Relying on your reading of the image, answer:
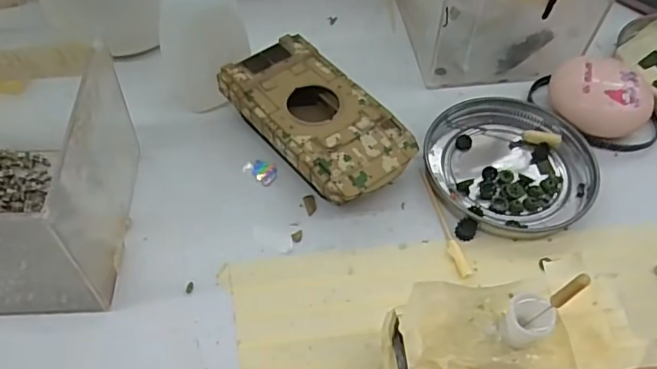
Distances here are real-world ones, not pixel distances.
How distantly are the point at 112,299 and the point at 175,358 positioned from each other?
0.04 metres

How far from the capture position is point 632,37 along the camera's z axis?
332 mm

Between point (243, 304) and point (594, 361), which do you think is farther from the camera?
point (243, 304)

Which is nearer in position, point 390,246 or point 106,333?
point 106,333

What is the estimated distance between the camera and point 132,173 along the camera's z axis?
26.5 cm

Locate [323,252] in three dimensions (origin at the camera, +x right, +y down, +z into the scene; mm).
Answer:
(-2, 30, 244)

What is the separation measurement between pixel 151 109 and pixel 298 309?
13.2 cm

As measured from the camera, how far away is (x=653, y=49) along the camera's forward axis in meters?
0.33

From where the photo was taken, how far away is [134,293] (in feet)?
0.76

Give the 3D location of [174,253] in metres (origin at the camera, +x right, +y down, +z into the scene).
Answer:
(-0.066, 0.030, 0.242)

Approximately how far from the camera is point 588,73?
0.28 meters

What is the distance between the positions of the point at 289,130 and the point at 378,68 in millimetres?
88

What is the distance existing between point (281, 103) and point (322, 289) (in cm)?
8.9

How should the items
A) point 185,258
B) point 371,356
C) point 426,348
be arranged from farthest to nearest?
point 185,258, point 371,356, point 426,348

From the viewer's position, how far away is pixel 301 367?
214 millimetres

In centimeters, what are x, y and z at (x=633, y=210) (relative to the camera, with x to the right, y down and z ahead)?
(14.0, 1.2, 26.0)

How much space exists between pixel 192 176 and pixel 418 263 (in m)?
0.11

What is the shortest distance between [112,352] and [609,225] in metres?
0.22

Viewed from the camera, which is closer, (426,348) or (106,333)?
(426,348)

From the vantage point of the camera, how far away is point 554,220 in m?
0.26

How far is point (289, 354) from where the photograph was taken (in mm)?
217

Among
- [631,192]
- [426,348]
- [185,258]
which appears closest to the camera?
[426,348]

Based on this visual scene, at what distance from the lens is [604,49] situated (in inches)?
12.94
